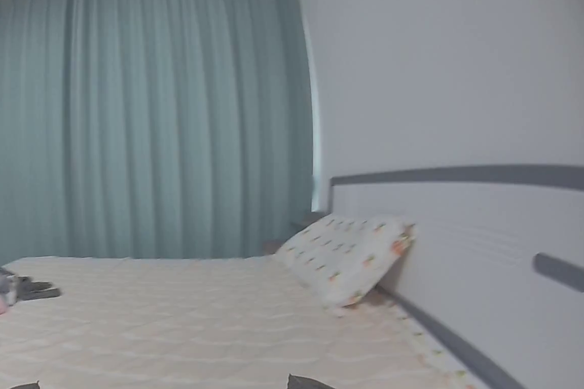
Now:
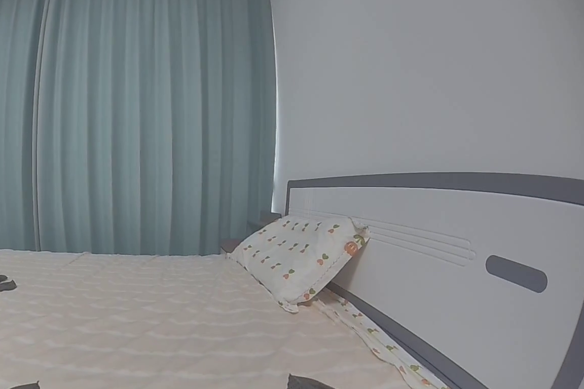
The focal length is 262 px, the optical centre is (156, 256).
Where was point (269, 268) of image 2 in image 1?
[314, 270]
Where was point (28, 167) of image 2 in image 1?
[69, 176]
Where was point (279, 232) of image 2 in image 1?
[323, 232]
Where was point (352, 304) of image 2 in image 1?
[399, 307]
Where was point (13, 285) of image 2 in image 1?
[58, 292]
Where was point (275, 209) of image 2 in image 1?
[317, 208]
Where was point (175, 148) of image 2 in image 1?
[213, 150]
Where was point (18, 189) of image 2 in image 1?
[60, 198]
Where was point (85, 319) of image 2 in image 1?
[130, 325]
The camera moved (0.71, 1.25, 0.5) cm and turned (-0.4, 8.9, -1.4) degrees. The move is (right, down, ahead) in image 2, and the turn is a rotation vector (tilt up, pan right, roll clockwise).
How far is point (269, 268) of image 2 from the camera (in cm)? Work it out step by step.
Same point in image 1: (314, 270)
Lens distortion: too large to triangulate
Depth by eye ≈ 96.4 cm
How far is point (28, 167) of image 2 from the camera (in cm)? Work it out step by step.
Same point in image 1: (69, 176)
Lens distortion: too large to triangulate
Depth by eye ≈ 174.3 cm
